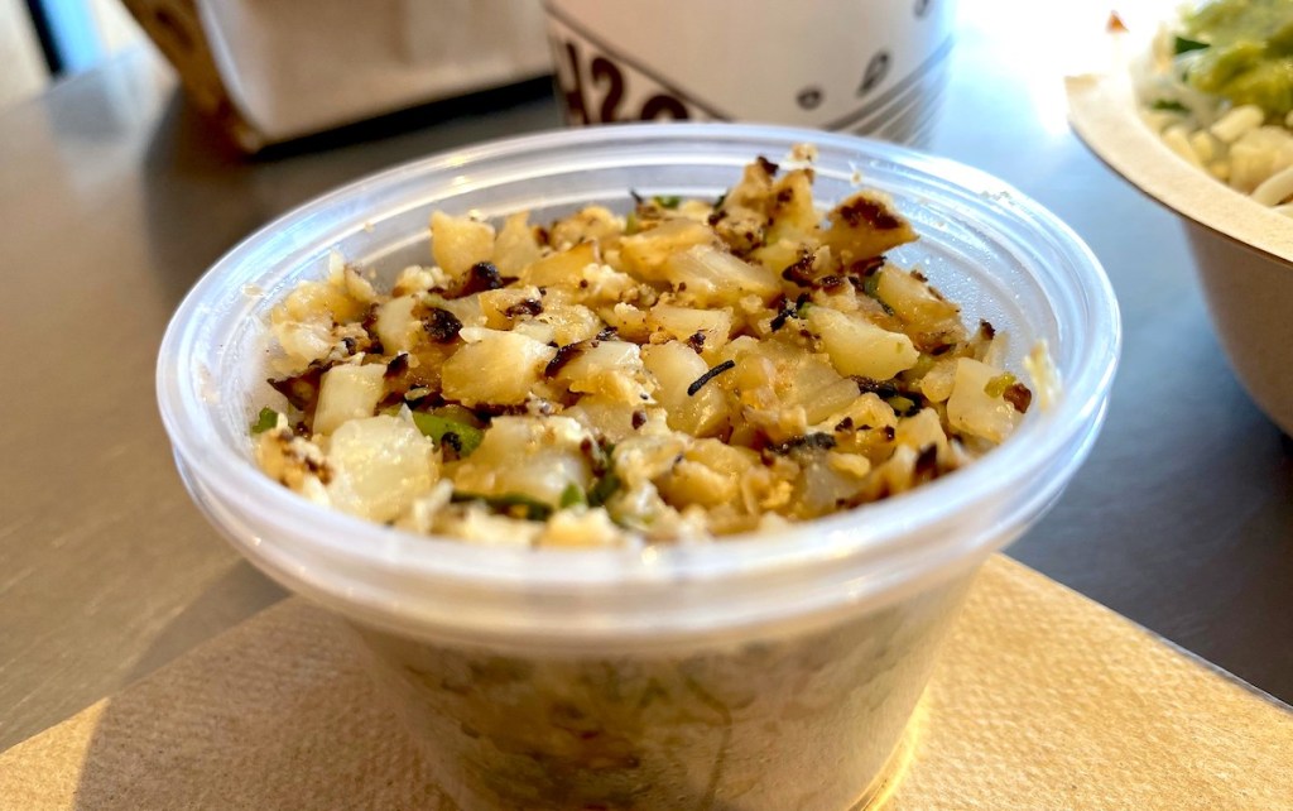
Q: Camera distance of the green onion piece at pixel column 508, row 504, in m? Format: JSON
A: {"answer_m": 0.097}
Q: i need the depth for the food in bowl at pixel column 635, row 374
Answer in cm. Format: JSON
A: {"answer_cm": 11.0}
